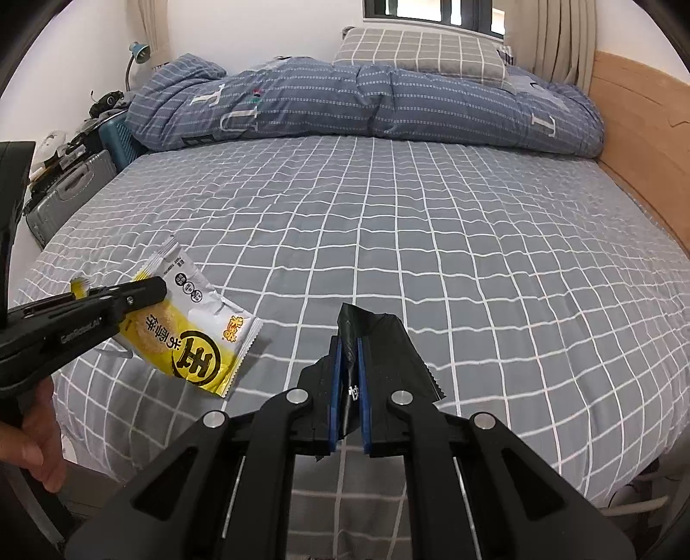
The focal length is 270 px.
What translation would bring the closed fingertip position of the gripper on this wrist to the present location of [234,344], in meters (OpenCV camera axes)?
(-0.095, 0.014, 0.065)

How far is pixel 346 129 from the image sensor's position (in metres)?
0.676

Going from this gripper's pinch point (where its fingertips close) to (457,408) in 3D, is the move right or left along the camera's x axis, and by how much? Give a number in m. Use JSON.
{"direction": "right", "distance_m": 0.084}

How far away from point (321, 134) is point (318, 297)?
627 millimetres

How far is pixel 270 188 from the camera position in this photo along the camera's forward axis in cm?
46.2

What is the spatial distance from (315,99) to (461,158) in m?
0.422

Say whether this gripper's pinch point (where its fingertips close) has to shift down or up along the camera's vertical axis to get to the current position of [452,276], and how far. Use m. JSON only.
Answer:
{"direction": "up", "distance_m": 0.041}

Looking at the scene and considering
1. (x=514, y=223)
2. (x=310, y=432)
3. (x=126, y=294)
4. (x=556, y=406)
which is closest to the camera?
(x=310, y=432)

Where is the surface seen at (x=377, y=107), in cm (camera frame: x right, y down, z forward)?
(7.2, -47.6, 61.3)

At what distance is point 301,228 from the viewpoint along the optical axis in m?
0.353

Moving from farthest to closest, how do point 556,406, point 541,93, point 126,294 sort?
point 541,93
point 556,406
point 126,294

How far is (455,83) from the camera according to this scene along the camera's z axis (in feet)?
1.862

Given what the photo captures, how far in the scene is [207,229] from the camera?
0.364m

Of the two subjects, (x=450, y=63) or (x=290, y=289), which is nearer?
(x=290, y=289)

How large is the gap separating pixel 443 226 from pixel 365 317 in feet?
0.875

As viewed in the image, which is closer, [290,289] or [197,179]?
[290,289]

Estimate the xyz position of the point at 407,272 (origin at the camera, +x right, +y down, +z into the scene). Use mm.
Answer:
(62, -9, 291)

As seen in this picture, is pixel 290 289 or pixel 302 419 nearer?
pixel 302 419

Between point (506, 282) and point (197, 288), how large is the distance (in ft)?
1.052

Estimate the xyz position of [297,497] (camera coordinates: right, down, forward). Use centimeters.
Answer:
(-3.7, 15.0, 13.6)

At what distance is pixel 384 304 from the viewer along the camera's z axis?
10.28 inches

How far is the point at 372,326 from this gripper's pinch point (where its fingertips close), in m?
0.018

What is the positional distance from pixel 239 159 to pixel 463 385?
700 millimetres

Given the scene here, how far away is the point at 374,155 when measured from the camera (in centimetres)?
59.0

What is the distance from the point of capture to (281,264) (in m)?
0.305

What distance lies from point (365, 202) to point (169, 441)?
40.1 centimetres

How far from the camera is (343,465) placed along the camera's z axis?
0.154 metres
